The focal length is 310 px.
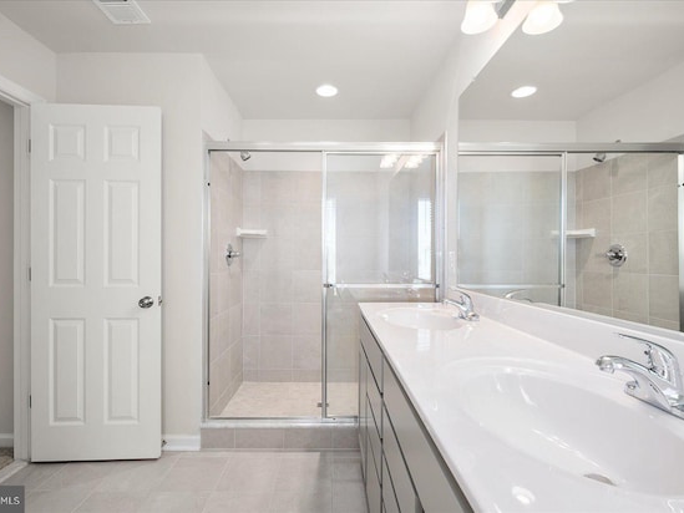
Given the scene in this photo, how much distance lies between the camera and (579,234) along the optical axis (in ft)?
3.25

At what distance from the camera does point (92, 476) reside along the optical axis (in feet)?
5.71

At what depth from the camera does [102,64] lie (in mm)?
1992

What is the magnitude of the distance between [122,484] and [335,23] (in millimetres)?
2778

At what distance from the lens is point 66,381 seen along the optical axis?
185 cm

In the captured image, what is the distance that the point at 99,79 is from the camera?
6.54ft

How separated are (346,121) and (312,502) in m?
2.90

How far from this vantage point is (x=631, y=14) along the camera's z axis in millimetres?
837

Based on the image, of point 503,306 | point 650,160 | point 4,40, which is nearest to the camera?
point 650,160

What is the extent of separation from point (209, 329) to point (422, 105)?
2345 mm

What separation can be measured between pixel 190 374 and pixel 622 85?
2.38 metres

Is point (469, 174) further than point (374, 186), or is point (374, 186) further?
point (374, 186)

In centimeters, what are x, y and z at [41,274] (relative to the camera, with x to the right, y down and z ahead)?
(-177, 11, 183)

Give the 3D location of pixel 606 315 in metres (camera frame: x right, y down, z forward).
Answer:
(0.75, 0.17, 0.90)

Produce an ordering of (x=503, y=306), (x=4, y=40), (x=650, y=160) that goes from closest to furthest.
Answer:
(x=650, y=160), (x=503, y=306), (x=4, y=40)

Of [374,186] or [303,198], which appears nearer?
[374,186]

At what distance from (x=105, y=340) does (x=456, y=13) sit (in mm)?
2714

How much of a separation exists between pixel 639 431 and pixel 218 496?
1.81 metres

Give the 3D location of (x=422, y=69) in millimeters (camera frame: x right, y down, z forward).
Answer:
(562, -1301, 2171)

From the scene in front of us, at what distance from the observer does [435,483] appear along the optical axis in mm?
545

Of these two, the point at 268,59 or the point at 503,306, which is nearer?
the point at 503,306

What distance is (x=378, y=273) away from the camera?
2.23 metres

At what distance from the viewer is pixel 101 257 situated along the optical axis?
1.85 m
